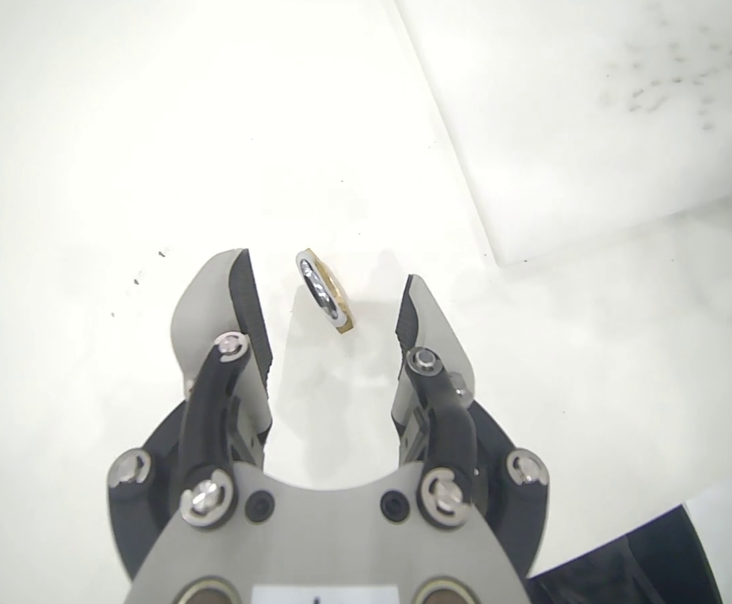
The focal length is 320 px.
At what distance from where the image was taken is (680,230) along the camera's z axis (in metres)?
0.19

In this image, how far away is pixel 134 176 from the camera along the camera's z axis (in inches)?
7.47

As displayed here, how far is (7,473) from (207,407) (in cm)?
25.9

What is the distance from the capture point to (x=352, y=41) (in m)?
0.19

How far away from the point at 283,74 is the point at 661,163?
9.31 inches

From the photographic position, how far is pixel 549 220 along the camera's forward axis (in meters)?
0.19

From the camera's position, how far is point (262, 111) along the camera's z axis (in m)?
0.19

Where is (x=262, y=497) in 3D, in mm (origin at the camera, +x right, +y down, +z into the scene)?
(-20, 38, 61)

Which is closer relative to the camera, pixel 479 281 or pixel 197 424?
pixel 197 424

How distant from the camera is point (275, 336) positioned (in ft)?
0.62

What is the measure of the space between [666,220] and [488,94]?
128 mm

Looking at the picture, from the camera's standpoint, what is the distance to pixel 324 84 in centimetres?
19.0

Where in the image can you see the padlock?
(326, 299)

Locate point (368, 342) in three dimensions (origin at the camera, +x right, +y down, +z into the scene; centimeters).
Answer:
(0.1, 2.4, 18.9)

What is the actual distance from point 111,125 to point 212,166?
83 millimetres

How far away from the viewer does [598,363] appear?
19.0cm

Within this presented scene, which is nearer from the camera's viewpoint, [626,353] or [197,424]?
[197,424]
